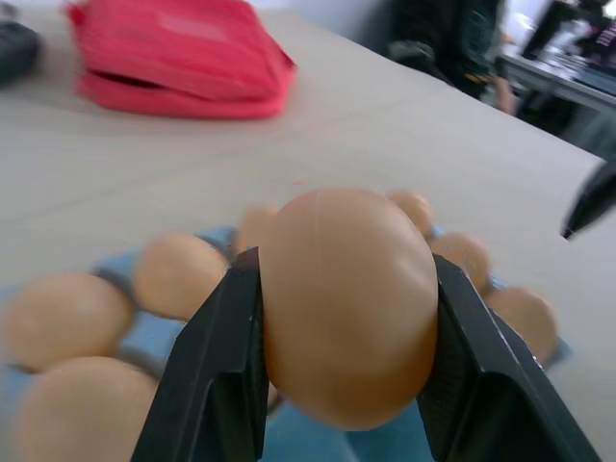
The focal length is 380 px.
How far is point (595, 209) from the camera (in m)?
0.176
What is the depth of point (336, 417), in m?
0.070
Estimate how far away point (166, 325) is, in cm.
16.2
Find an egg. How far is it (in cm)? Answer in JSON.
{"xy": [349, 286], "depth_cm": 6.7}
